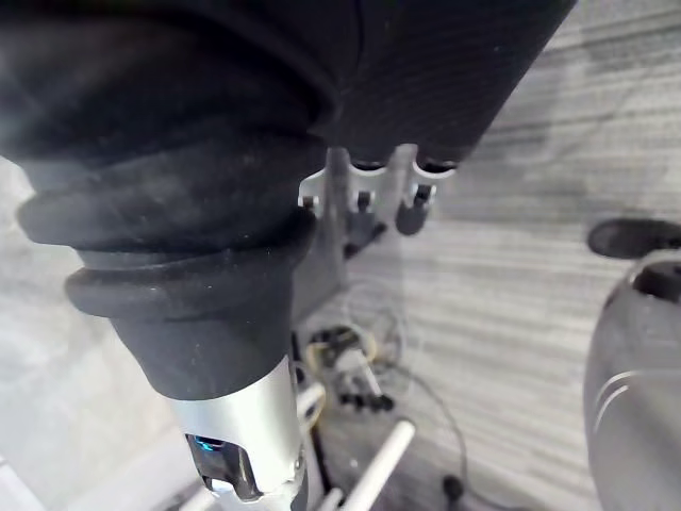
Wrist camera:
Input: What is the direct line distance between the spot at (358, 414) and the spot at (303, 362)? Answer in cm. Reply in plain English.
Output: Roughly 28.0 centimetres.
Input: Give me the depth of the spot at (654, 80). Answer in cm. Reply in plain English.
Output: 42.6 centimetres, roughly.
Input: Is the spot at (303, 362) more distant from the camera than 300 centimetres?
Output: no
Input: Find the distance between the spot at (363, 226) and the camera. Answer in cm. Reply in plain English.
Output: Looks like 17.3 centimetres.
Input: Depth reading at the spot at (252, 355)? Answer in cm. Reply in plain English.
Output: It's roughly 7.5 centimetres from the lens.
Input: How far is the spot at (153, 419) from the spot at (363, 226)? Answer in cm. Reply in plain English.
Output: 34.1 centimetres
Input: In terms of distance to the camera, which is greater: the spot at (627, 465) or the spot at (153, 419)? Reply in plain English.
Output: That's the spot at (153, 419).
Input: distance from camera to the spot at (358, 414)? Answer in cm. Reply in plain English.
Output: About 120.5 centimetres from the camera.
